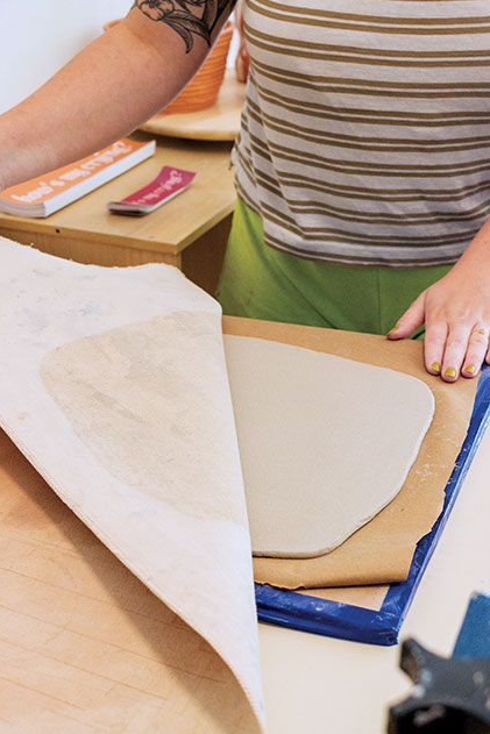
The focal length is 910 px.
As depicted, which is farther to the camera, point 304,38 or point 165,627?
point 304,38

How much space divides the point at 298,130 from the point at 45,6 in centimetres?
117

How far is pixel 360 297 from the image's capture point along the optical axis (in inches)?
45.6

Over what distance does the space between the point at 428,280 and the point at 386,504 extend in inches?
18.6

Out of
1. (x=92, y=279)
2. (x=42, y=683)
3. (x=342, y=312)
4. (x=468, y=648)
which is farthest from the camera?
(x=342, y=312)

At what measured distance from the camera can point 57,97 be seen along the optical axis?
1.08 m

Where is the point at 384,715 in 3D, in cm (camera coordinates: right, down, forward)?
(9, 23, 59)

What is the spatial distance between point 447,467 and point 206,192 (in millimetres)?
1087

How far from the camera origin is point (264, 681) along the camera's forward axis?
62cm

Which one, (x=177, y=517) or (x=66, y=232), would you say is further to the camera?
(x=66, y=232)

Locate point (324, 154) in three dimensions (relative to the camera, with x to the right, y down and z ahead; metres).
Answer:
(0.09, -0.25, 1.09)

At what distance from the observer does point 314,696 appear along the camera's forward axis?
605 millimetres

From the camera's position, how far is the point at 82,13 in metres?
2.16

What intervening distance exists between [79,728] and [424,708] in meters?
0.28

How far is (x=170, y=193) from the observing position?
66.9 inches

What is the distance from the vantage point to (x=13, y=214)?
165 cm

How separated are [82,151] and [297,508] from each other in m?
0.60

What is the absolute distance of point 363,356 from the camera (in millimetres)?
967

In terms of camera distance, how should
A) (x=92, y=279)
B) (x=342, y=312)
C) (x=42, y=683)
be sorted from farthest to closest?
1. (x=342, y=312)
2. (x=92, y=279)
3. (x=42, y=683)

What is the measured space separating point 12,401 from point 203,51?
1.96 ft

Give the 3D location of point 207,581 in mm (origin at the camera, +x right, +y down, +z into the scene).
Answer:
(-26, 148, 622)

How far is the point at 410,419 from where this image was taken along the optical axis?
2.74 feet

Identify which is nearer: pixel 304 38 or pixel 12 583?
pixel 12 583
